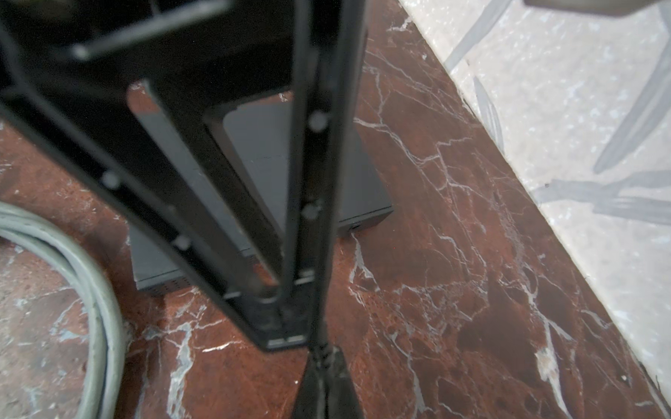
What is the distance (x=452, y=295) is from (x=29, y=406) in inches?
9.76

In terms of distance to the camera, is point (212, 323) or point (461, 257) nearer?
point (212, 323)

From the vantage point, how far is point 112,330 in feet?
0.362

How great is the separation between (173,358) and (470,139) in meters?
0.323

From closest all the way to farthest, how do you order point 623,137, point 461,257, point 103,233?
1. point 103,233
2. point 461,257
3. point 623,137

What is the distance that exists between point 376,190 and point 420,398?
129mm

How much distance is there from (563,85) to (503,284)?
211mm

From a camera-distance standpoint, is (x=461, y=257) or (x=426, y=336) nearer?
(x=426, y=336)

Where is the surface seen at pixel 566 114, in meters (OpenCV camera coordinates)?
(0.241, -0.093, 0.281)

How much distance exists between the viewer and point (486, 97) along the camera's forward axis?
343mm

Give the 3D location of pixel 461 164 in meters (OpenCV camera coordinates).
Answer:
(0.129, -0.043, 0.270)

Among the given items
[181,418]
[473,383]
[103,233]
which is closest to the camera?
[181,418]

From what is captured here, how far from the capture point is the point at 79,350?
0.119 metres

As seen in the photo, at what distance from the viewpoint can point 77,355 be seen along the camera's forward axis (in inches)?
4.65

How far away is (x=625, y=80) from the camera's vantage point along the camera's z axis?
0.243 metres

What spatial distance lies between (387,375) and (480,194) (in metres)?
0.186

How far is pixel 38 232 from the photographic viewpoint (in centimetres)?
11.1

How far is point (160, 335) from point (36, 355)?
0.052 meters

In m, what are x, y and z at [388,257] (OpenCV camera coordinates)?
(0.040, 0.035, 0.198)

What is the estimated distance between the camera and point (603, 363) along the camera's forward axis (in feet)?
0.728

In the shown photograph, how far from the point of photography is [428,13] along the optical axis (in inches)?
15.38

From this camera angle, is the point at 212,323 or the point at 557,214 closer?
the point at 212,323

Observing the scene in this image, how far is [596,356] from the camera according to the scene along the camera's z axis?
0.733 ft
